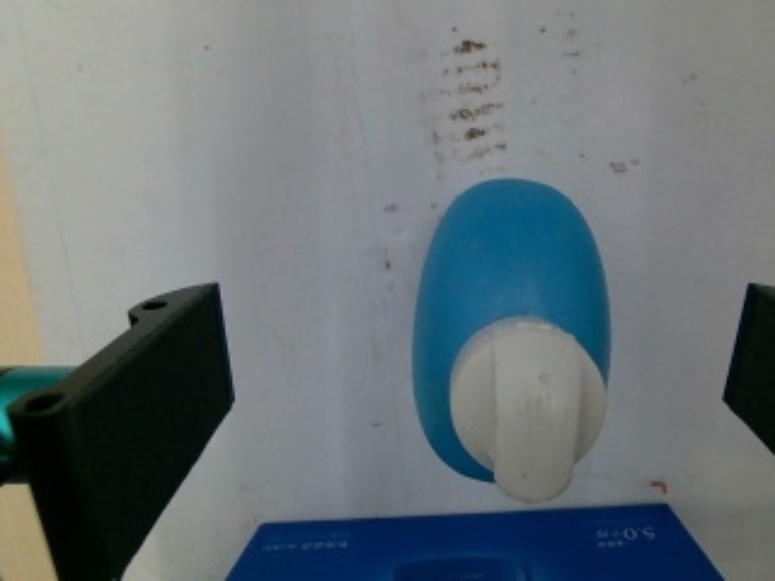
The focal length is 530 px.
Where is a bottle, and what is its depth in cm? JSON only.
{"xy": [512, 352], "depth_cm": 10.6}
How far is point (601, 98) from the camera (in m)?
0.280
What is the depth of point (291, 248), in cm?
29.4
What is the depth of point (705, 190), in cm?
28.6
